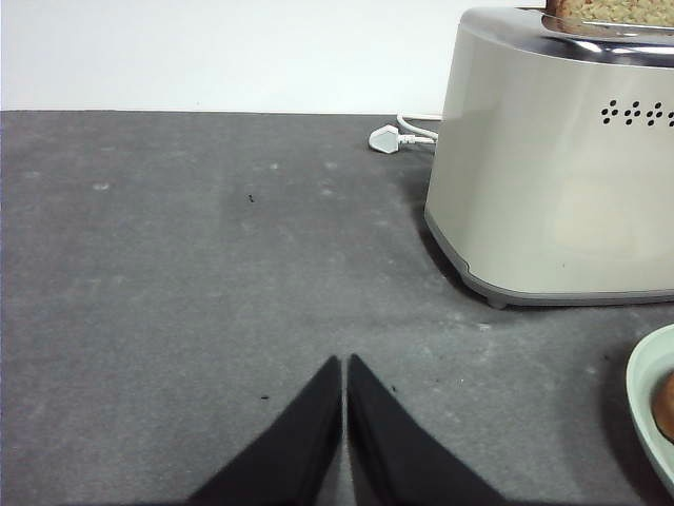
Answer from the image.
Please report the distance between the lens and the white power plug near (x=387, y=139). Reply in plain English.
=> The depth of the white power plug near (x=387, y=139) is 0.608 metres.
